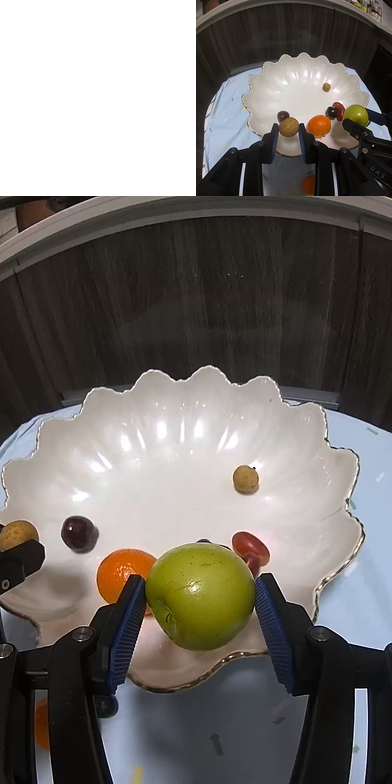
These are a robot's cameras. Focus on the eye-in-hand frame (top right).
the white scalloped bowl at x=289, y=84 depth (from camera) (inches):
11
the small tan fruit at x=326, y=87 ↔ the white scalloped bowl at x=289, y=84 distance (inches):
4
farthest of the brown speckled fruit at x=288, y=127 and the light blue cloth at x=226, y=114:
light blue cloth
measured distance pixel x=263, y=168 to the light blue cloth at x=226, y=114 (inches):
7
